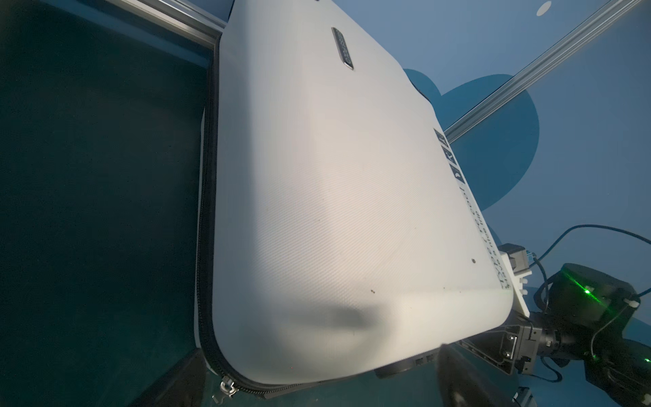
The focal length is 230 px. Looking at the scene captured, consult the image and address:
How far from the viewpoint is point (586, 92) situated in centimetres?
52.7

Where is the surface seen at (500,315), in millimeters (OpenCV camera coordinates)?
(168, 87, 213)

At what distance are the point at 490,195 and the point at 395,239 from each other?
68.7cm

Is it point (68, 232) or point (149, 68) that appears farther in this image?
point (149, 68)

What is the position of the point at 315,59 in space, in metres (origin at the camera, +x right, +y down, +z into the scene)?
(-0.005, -0.115, 0.179)

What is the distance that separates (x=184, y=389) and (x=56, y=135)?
1.005 feet

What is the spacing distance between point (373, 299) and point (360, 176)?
0.07 m

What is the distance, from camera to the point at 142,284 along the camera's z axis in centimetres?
22.7

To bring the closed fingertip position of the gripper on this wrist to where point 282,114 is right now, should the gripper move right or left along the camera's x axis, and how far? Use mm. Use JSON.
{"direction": "left", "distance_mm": 23}

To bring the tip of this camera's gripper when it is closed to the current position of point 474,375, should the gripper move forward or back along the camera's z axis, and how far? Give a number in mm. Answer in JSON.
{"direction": "back", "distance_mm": 23}

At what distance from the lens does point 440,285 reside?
0.488 ft

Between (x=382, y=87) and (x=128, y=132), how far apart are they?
0.30 m

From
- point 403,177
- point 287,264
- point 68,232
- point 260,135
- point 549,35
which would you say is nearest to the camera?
point 287,264

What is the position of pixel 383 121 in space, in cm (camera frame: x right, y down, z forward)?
(5.5, -8.0, 20.6)

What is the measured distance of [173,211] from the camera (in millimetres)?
270

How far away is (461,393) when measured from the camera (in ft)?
0.24

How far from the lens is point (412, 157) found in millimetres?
212

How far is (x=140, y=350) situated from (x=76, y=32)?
1.209ft

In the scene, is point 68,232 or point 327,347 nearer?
point 327,347

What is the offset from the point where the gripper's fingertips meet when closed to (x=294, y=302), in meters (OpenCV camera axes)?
(-0.011, -0.015, 0.007)

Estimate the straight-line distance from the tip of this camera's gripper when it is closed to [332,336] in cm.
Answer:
1.2

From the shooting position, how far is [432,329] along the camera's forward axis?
141mm

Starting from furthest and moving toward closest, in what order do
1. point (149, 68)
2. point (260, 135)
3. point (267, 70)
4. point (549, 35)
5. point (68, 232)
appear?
point (549, 35) > point (149, 68) > point (68, 232) > point (267, 70) > point (260, 135)

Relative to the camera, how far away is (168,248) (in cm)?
25.1

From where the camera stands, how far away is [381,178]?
161 millimetres

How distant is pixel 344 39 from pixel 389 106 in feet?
0.27

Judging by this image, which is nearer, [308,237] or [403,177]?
[308,237]
